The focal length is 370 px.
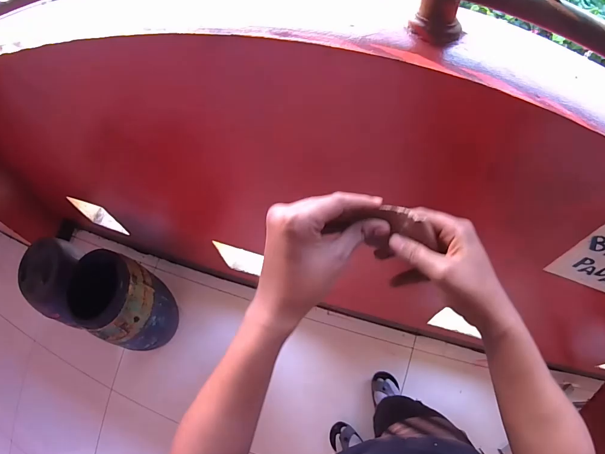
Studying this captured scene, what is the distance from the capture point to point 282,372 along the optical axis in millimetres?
1376

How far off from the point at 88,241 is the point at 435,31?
1.884m

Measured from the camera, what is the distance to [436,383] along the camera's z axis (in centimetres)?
131.8

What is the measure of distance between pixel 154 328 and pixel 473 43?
1306 mm

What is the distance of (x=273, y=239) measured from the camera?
319 millimetres

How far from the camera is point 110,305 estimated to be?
3.523 feet

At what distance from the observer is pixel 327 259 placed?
0.319m

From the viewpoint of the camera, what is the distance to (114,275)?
3.575 ft

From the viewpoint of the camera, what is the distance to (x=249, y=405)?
33.6 cm

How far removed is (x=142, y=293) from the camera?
3.820 ft

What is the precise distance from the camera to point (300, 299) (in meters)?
0.318

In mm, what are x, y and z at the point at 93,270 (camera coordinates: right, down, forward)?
(-720, 124, 1121)

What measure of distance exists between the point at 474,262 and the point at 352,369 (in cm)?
116.5

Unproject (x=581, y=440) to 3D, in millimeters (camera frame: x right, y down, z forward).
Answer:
(275, 209, 245)

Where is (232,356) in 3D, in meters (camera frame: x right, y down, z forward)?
(-0.068, 0.118, 0.326)
